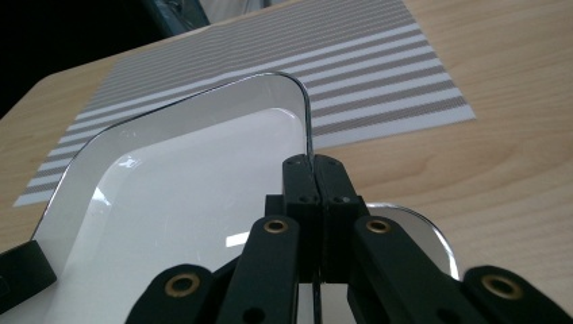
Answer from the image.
[request] Estimate the camera's range to the surface at [539, 288].
[A] 0.14 metres
[B] 0.08 metres
[C] 0.23 metres
[D] 0.38 metres
[reply] [A] 0.14 metres
[request] What's the distance from my viewpoint to the surface at [122, 178]?
[A] 0.05 metres
[B] 0.19 metres
[C] 0.10 metres
[D] 0.03 metres
[reply] [B] 0.19 metres
[request] Could you estimate how far the surface at [526, 88] is from the camera?
[A] 0.53 metres
[B] 0.21 metres
[C] 0.34 metres
[D] 0.14 metres
[reply] [B] 0.21 metres
[request] The surface at [397, 149] — depth?
[A] 0.21 metres
[B] 0.10 metres
[reply] [A] 0.21 metres
